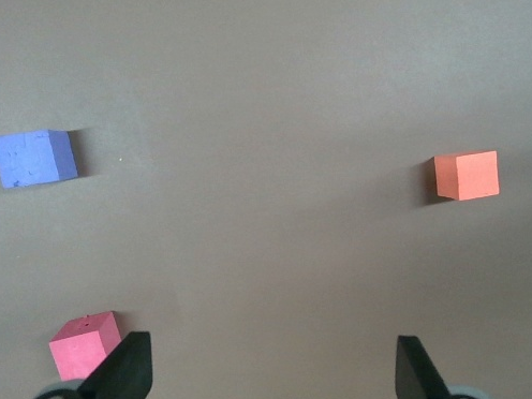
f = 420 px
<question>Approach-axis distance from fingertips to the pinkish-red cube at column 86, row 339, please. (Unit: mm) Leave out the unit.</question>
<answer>332</answer>
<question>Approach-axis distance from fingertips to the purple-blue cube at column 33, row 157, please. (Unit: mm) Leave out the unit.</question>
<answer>312</answer>
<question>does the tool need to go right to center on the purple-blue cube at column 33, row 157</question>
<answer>no</answer>
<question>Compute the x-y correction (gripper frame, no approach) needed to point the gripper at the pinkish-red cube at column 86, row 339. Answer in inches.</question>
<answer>left by 10.0; down by 5.4</answer>
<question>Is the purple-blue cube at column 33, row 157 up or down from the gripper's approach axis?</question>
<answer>up</answer>
